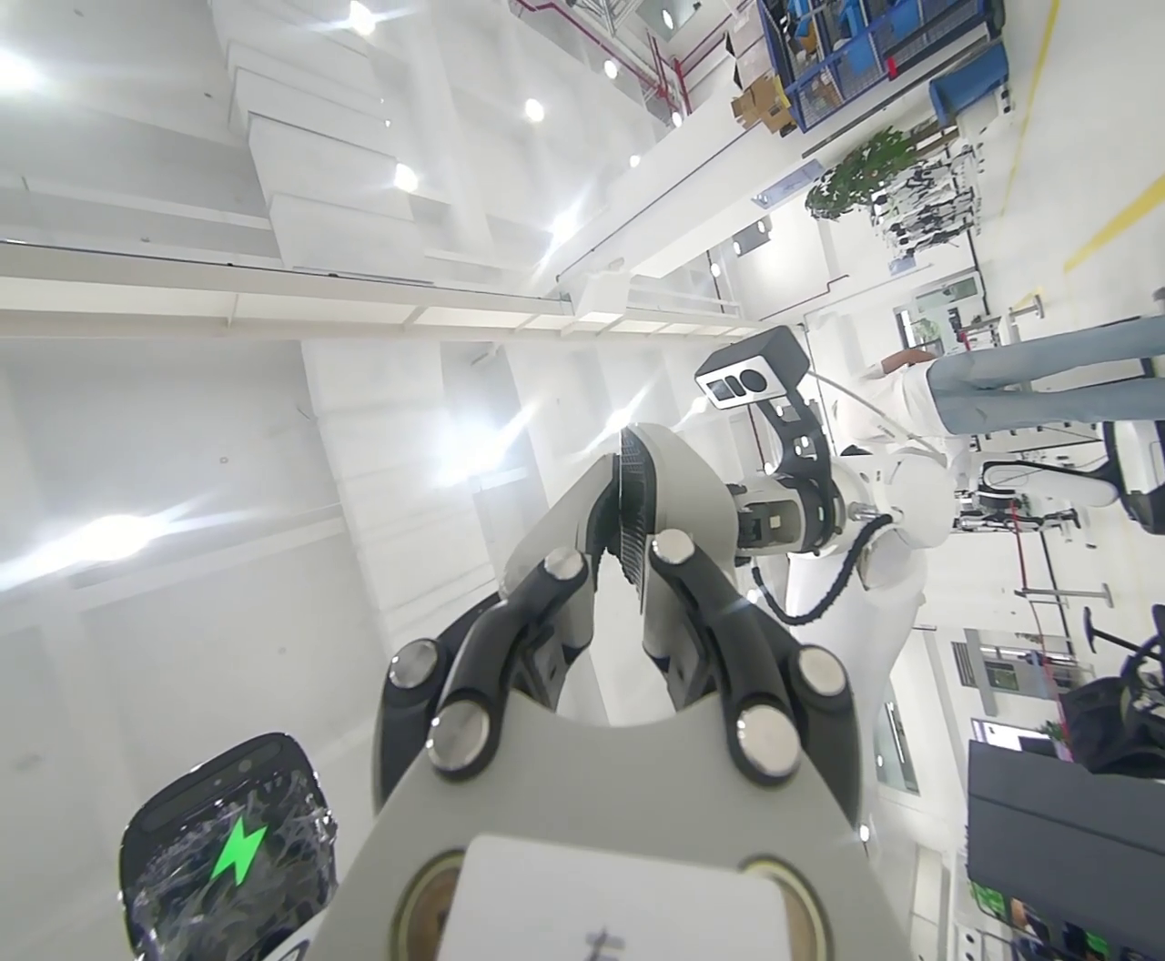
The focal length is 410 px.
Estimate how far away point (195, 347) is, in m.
3.962
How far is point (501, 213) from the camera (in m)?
5.172
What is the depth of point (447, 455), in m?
5.151
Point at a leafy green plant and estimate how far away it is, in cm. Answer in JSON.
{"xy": [845, 180], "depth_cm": 467.0}
